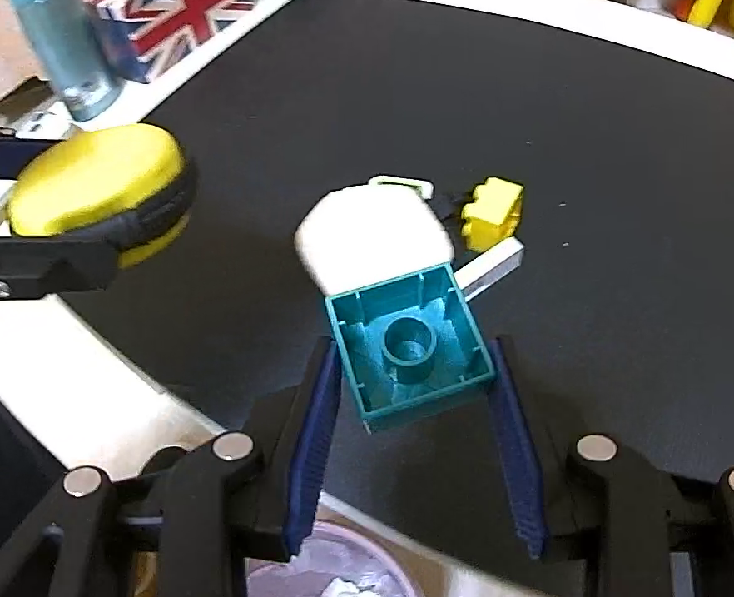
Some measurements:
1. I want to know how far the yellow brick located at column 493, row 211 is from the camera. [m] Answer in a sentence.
The range from the camera to the yellow brick located at column 493, row 211 is 0.270 m.
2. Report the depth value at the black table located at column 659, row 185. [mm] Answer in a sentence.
In this image, the depth of the black table located at column 659, row 185 is roughly 302 mm.
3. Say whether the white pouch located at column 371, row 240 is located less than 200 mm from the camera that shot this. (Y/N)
N.
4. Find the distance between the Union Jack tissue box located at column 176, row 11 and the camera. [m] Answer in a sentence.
The Union Jack tissue box located at column 176, row 11 sits 0.432 m from the camera.
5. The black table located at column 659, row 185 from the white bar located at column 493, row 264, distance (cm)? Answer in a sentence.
In the real scene, the black table located at column 659, row 185 and the white bar located at column 493, row 264 are separated by 14.8 cm, point to point.
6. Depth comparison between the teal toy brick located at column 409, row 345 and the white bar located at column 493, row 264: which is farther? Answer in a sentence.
For the teal toy brick located at column 409, row 345 versus the white bar located at column 493, row 264, the deeper object is the white bar.
